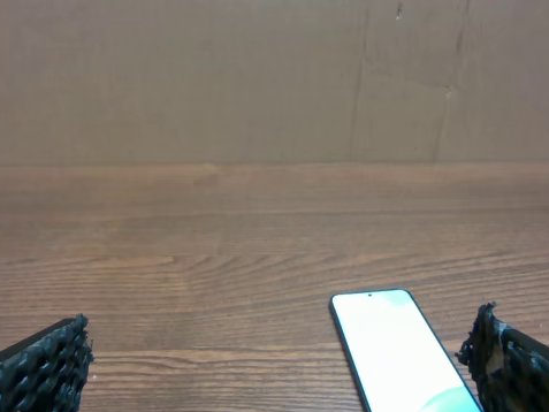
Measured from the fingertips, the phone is 0.215 m away.
